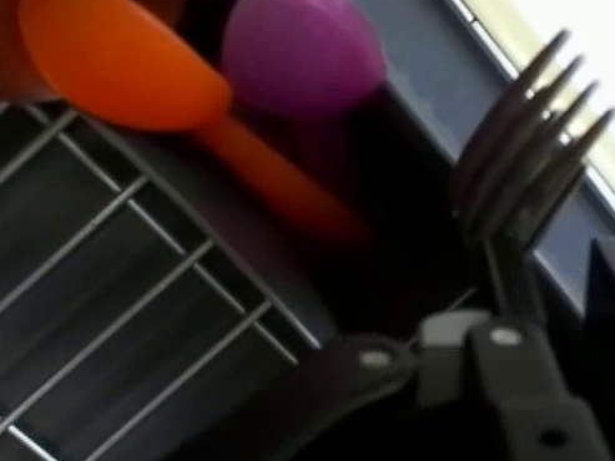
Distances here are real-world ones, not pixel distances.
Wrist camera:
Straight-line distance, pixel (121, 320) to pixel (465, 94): 14 cm.
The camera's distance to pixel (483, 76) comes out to 31 cm.
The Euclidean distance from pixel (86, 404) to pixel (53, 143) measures 9 cm.
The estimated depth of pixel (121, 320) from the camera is 32 cm.
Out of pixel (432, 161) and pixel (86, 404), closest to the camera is pixel (432, 161).
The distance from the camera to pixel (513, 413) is 10 cm.
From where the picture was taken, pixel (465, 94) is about 31 cm away.
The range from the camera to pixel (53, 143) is 30 cm.
